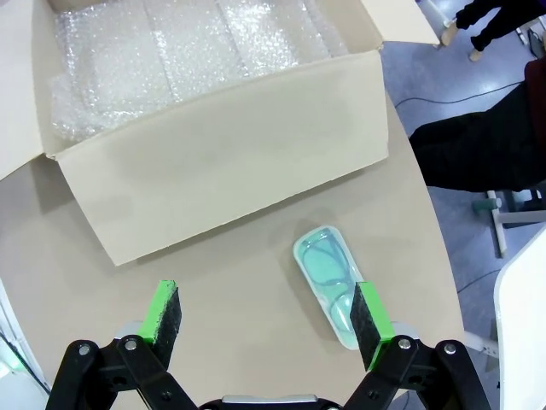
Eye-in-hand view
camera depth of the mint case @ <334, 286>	36 centimetres
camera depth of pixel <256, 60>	36 centimetres
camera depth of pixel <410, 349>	9 centimetres
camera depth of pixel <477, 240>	141 centimetres
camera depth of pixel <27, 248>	30 centimetres
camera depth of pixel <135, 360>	8 centimetres
